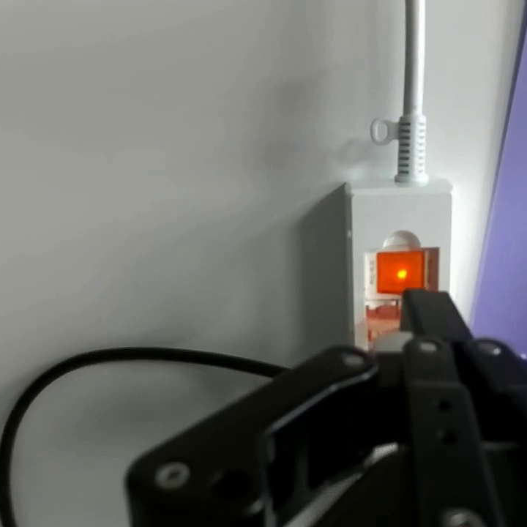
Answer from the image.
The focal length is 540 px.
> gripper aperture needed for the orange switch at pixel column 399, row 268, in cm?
2.1 cm
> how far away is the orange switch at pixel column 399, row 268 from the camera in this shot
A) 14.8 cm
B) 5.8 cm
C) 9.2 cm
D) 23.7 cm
D) 23.7 cm
